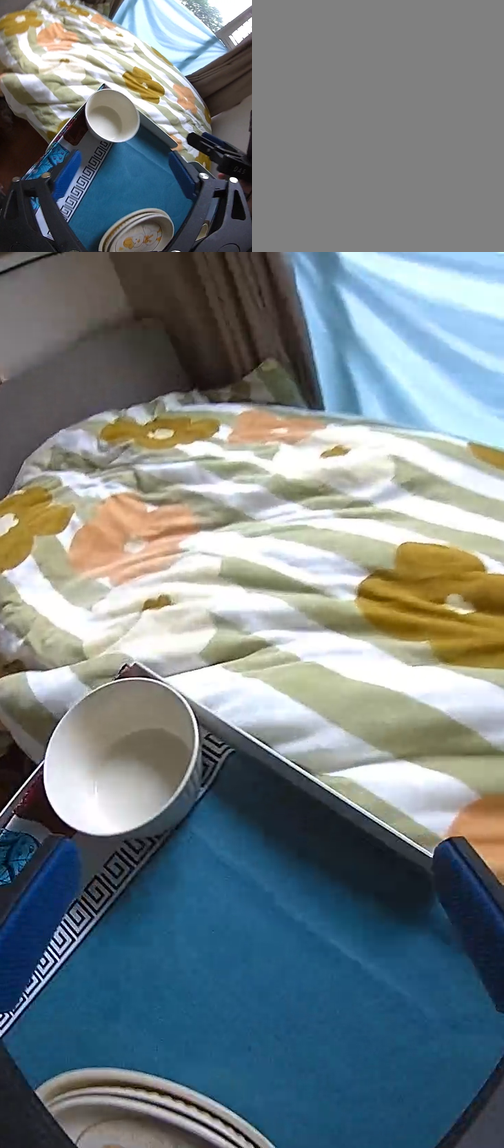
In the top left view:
From the camera's viewpoint, the farther of the blue cloth near 125,174 and the surface at 204,160 is the surface at 204,160.
From the camera's viewpoint, the farther of the surface at 135,54 and the surface at 78,75 is the surface at 135,54.
From the camera's viewpoint, the farther of the surface at 199,30 and the surface at 86,188 is the surface at 199,30.
From the camera's viewpoint, the farther of the surface at 178,190 and the surface at 102,105 is the surface at 178,190.
